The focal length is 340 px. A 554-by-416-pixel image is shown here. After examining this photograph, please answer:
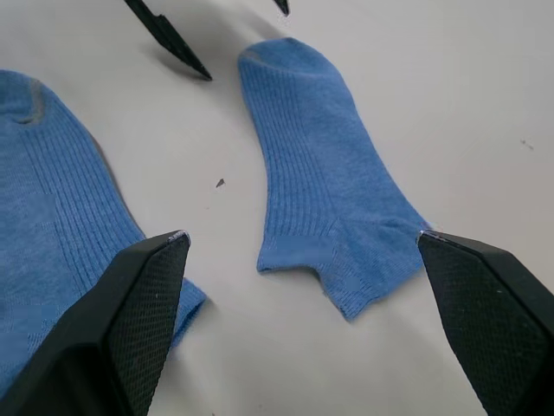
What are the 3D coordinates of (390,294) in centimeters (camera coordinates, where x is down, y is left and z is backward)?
(4.5, -5.8, -17.3)

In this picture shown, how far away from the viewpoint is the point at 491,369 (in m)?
0.068

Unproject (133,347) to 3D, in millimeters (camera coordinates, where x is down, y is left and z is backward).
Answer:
(27, 28, -65)

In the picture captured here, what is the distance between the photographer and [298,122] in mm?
223

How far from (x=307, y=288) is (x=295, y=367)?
38 mm

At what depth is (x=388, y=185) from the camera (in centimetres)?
20.3

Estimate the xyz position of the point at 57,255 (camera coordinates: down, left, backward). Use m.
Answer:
(0.025, 0.109, -0.167)

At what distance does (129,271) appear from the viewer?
0.069m

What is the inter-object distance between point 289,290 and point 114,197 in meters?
0.108

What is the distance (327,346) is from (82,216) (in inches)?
5.61

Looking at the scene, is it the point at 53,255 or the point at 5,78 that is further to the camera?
the point at 5,78

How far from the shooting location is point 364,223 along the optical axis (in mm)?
189

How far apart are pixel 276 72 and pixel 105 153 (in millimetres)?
127

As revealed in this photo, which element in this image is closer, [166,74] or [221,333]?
[221,333]

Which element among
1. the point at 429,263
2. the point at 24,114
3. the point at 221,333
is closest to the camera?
the point at 429,263

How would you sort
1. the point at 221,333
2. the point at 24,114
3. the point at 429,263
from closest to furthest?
the point at 429,263, the point at 221,333, the point at 24,114

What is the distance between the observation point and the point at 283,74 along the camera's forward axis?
238 millimetres

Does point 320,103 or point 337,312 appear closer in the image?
point 337,312

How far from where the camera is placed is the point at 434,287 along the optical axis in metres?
0.093

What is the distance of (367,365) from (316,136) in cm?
13.5

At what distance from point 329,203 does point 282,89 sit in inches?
3.62

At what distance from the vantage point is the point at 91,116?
0.722ft

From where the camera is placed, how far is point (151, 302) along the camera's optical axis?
0.074m
